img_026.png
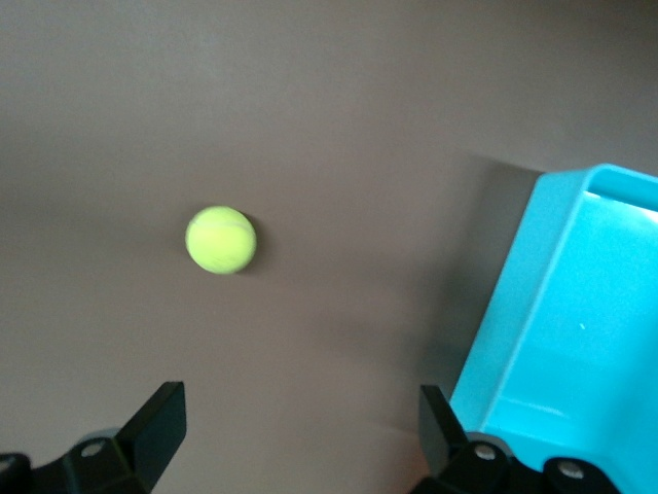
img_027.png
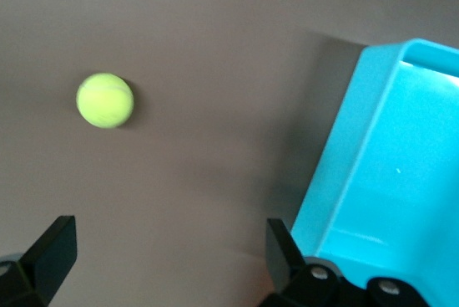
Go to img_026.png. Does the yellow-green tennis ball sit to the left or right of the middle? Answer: left
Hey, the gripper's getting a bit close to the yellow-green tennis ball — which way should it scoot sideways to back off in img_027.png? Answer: right
